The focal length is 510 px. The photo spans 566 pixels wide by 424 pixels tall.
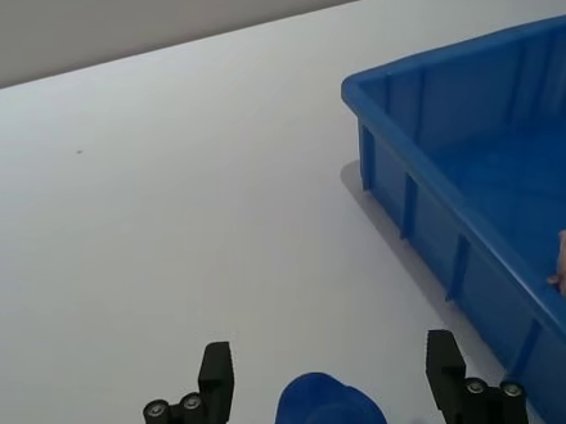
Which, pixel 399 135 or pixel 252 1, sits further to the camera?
pixel 252 1

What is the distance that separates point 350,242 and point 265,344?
7.8 cm

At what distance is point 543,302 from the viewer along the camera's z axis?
17.0 cm

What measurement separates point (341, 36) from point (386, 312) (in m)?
0.293

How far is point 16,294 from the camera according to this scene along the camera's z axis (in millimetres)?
282

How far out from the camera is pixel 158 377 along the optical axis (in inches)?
9.60

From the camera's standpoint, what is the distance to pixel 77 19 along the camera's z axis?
0.442 m

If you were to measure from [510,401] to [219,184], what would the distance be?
0.223 metres

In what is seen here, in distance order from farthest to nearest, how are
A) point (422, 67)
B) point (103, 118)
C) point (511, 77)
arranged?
point (103, 118)
point (511, 77)
point (422, 67)

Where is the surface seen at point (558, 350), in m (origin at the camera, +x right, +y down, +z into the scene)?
(0.099, 0.050, 0.180)

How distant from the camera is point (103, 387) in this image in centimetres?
24.2

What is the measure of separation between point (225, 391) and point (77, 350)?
11.9 cm

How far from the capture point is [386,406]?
0.226 m

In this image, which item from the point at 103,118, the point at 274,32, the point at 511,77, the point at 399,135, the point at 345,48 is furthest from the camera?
the point at 274,32

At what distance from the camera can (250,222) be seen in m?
0.307

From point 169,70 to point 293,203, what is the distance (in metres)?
0.201

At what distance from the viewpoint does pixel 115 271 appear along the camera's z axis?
0.289 metres

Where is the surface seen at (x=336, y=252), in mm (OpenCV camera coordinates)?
(30, 23, 287)

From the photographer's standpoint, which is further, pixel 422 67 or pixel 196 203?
pixel 196 203

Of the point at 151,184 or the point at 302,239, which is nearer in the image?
the point at 302,239

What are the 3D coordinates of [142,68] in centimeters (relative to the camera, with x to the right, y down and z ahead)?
(-12.4, -12.6, 44.3)

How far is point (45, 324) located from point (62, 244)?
5.4cm

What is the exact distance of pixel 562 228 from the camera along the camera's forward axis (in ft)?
0.904
